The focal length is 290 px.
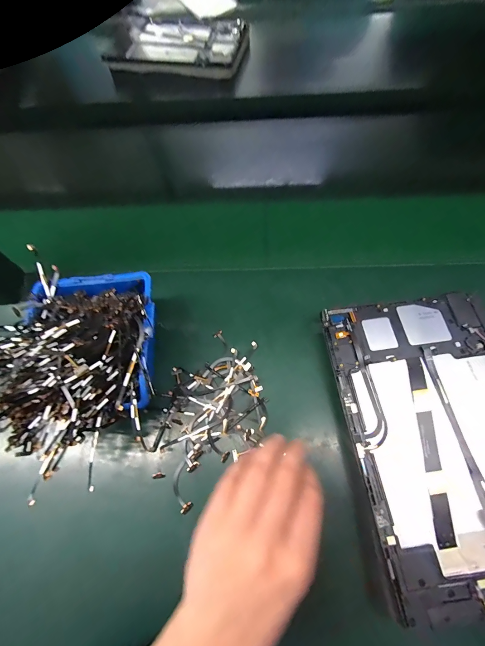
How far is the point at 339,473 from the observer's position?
26.7cm

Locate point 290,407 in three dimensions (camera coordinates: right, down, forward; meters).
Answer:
(0.047, 0.084, 0.288)

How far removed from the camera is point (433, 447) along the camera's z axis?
24.4 cm

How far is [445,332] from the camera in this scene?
0.287 m

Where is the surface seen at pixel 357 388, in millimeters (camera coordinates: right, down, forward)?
(106, 60, 266)

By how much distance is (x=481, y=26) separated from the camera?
2.167 ft

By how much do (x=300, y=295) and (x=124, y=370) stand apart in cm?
20.5

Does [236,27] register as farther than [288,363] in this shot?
Yes

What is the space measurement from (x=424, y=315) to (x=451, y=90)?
0.864 meters

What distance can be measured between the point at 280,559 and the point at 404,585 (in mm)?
111

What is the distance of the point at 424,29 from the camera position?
0.672 m

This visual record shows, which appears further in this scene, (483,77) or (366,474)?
(483,77)

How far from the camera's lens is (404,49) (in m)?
0.708

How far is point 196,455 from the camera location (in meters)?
0.270

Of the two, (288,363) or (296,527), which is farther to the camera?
(288,363)

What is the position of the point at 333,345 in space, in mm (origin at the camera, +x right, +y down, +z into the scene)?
(89, 22, 284)

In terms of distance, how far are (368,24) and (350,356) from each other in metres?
0.877

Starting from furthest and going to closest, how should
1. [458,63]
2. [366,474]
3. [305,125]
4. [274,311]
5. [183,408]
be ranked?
[458,63] > [305,125] > [274,311] > [183,408] > [366,474]

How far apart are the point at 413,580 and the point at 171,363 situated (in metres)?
0.263

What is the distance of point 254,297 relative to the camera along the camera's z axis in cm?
33.3

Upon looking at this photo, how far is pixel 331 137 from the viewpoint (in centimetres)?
53.2

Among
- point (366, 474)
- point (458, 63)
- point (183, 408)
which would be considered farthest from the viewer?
point (458, 63)

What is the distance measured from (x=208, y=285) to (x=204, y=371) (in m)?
0.106
